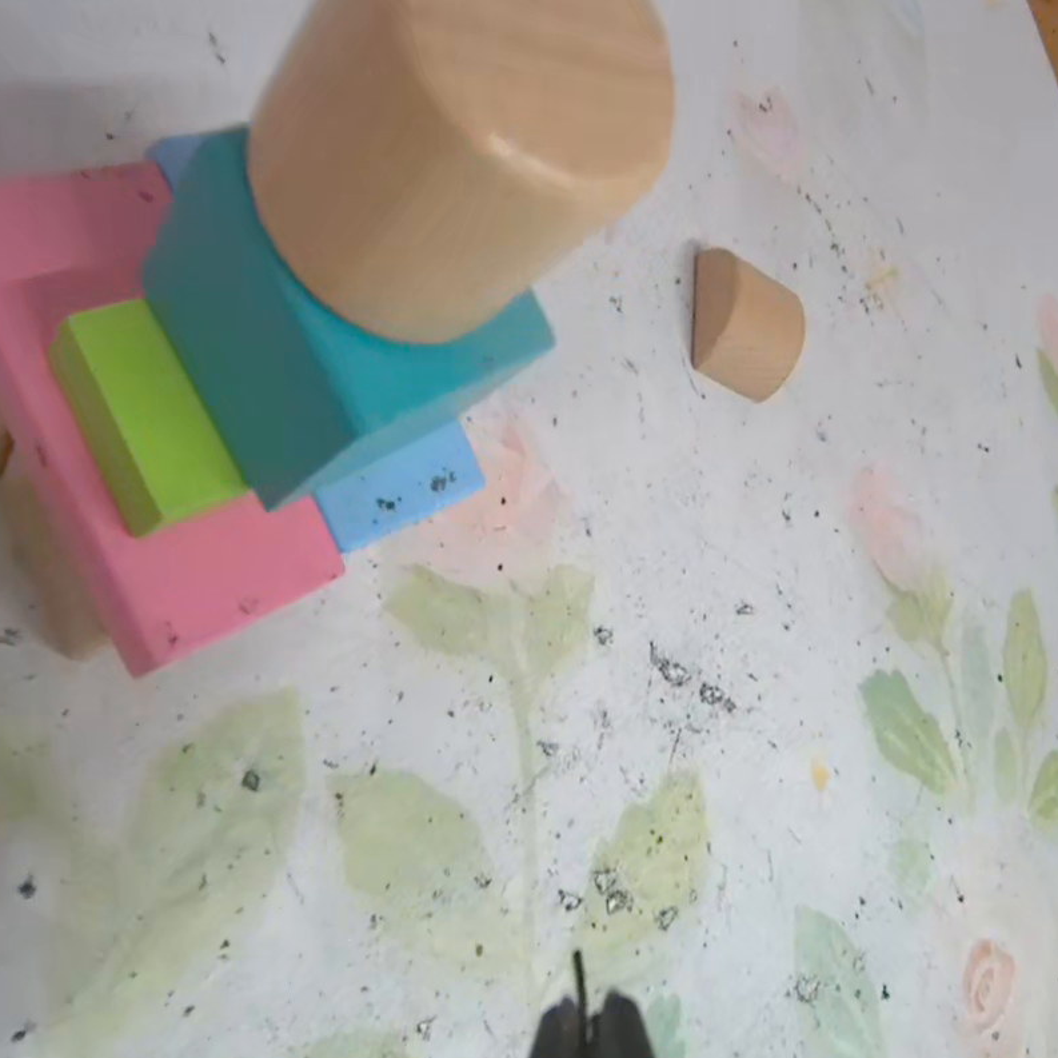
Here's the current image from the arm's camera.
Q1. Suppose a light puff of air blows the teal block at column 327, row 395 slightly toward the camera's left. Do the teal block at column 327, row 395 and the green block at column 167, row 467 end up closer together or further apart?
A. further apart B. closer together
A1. B

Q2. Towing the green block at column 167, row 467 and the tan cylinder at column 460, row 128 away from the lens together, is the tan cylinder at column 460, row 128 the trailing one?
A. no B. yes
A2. B

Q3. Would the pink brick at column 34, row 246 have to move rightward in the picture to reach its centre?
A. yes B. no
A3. A

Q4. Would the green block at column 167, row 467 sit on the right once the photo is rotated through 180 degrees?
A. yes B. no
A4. A

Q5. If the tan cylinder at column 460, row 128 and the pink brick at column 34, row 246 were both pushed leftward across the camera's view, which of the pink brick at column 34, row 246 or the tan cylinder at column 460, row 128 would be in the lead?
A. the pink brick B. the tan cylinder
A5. A

